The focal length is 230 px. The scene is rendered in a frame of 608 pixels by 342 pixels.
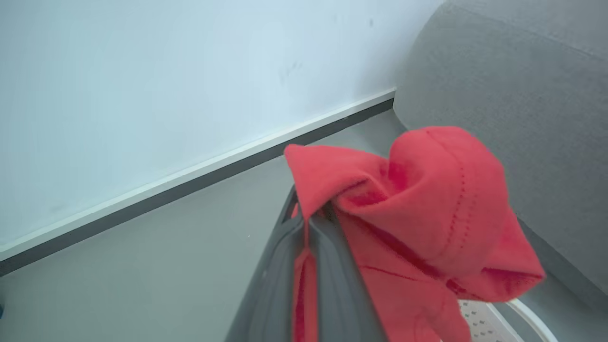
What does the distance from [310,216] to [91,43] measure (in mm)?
387

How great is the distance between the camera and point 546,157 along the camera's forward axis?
27.7 centimetres

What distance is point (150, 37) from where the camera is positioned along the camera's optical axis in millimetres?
305

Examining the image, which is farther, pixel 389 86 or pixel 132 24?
pixel 389 86

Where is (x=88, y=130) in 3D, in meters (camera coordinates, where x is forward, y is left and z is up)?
(0.340, 0.341, 0.077)

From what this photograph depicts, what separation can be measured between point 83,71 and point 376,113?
23.77 inches

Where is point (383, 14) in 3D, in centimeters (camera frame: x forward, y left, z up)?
(45.0, -15.3, 33.3)

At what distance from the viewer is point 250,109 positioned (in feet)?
1.488

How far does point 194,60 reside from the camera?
0.350 meters

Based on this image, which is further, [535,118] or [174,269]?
[174,269]

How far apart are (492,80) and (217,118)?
443 millimetres

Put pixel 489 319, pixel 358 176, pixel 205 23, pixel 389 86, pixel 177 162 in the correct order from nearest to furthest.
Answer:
pixel 358 176
pixel 489 319
pixel 205 23
pixel 177 162
pixel 389 86

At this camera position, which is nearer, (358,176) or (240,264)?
(358,176)

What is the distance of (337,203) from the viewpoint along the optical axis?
92 mm

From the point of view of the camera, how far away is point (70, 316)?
35.5cm

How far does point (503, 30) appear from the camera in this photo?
0.286 m

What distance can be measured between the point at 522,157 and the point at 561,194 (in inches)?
2.47

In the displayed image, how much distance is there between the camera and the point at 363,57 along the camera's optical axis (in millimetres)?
500

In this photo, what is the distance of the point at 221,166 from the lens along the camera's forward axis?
49.7 cm

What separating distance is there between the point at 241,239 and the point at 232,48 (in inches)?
13.26

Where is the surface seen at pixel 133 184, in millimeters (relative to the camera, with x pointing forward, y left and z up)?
(437, 338, -9)

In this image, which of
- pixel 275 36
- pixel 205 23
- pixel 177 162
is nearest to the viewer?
pixel 205 23

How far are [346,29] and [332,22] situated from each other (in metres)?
0.034
